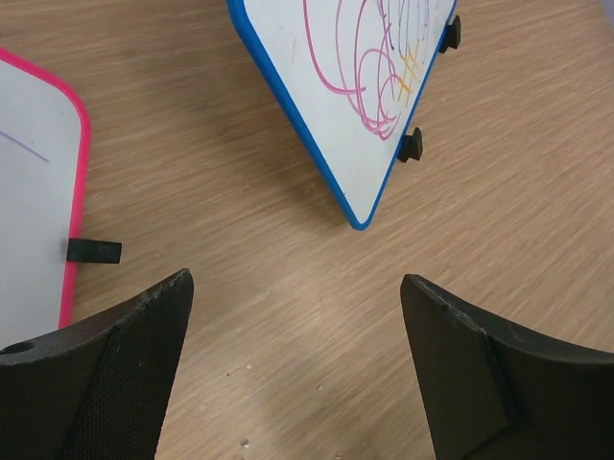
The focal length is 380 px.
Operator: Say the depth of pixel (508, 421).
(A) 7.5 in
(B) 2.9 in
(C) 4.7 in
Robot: B
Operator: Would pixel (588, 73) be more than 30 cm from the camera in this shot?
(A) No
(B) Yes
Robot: B
